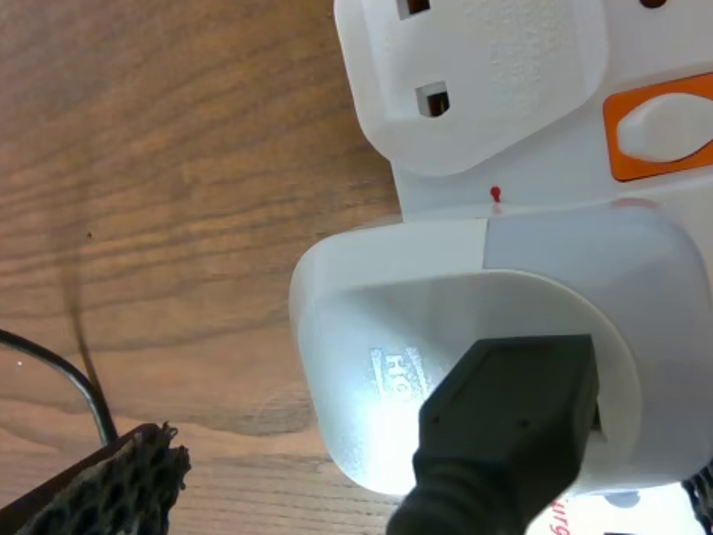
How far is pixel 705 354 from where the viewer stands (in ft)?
0.203

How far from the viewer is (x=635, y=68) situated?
8.2 cm

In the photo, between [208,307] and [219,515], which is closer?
[208,307]

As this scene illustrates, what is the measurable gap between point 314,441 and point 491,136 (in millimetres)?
119

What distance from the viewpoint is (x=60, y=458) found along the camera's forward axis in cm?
23.9

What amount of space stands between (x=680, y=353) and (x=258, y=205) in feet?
0.394

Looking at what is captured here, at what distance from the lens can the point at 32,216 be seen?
20.2 cm

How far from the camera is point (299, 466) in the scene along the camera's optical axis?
0.177 m

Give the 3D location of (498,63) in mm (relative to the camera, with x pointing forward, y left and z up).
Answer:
(89, -25, 36)

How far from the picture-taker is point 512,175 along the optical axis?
94mm

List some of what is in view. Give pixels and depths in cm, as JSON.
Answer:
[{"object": "orange switch", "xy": [669, 126], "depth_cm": 8.3}, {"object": "white adapter", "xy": [540, 315], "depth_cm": 6.6}]

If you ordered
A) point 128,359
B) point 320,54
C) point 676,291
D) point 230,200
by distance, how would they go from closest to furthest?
1. point 676,291
2. point 320,54
3. point 230,200
4. point 128,359

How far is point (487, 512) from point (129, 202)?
16.7 cm

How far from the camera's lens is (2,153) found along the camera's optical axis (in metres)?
0.199

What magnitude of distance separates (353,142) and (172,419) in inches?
5.07

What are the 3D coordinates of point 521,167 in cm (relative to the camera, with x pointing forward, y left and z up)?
(9.3, -3.1, 1.9)

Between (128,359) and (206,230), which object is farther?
(128,359)

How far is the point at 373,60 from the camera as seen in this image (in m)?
0.098
